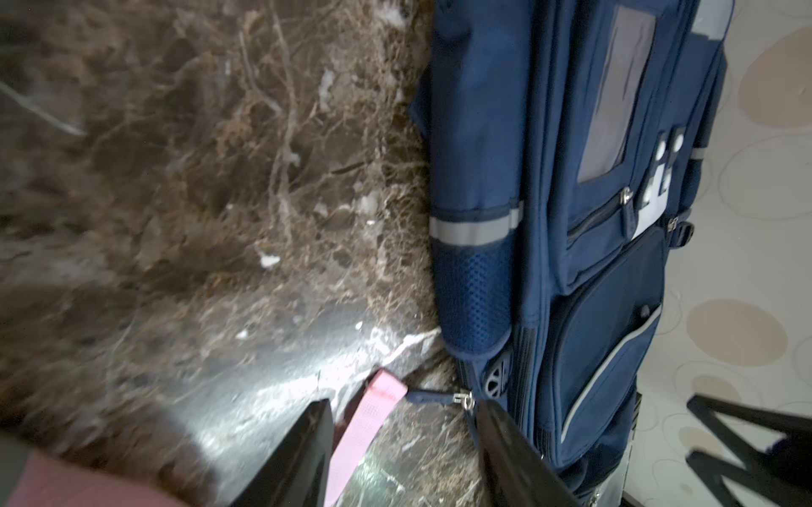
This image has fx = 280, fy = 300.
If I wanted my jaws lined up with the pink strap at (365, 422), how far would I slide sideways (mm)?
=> Roughly 22 mm to the left.
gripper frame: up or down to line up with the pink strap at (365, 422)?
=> It's down.
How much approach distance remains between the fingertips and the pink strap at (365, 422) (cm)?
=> 4.3 cm ahead.
